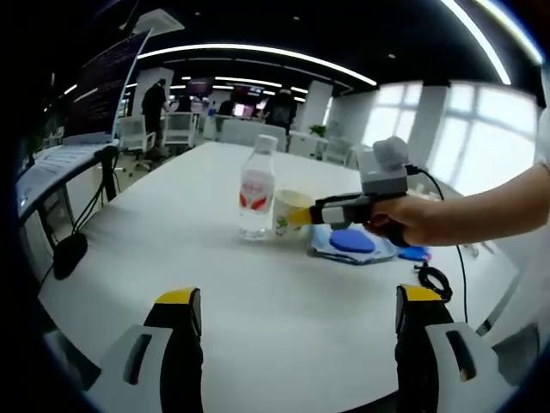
> How far is the bottle at column 256, row 172 to the paper cup at column 289, row 201 (inches)?
Approximately 3.4 inches
> What's the camera depth reading for the bottle at column 256, row 172 (inches)?
Approximately 10.3 inches
> How wide is the bottle at column 256, row 172, so I know how far to open the claw (inches)?
Approximately 2.0 inches
> what depth is the paper cup at column 289, row 201 at
Measure in inches.
Approximately 12.7 inches
